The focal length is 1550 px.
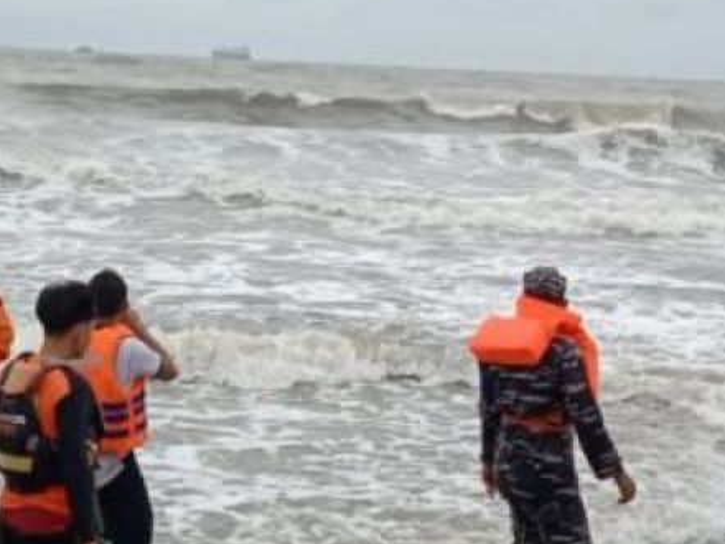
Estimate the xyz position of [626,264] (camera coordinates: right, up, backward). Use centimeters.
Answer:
(333, 10, -2002)

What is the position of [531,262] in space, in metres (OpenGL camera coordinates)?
(2.11, 0.12, -19.78)

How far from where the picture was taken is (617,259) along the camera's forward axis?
20403mm

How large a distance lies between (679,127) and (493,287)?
28143 millimetres

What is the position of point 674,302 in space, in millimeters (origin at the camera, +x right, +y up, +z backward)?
(3359, -322, -17164)

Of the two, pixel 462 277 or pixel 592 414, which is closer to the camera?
pixel 592 414

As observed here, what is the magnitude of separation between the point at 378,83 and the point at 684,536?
69.7 m

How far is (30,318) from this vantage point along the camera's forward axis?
14520 mm

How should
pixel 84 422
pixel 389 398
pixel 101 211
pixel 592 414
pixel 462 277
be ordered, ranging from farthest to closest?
pixel 101 211 > pixel 462 277 > pixel 389 398 > pixel 592 414 > pixel 84 422

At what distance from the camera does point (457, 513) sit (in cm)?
908

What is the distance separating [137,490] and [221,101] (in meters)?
38.3

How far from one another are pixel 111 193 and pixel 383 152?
10.9 m

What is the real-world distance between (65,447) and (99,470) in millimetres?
1002

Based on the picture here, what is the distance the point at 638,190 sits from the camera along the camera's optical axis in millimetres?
29406

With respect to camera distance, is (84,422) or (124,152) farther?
(124,152)

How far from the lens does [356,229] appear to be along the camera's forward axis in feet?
70.9

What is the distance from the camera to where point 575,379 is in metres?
6.66

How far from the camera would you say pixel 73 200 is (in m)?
22.5

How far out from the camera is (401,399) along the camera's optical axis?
12.3 meters

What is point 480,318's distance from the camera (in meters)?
15.6

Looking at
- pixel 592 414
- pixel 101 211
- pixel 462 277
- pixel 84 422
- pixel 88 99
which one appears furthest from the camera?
pixel 88 99

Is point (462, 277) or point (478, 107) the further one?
point (478, 107)

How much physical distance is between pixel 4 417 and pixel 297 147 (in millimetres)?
28300
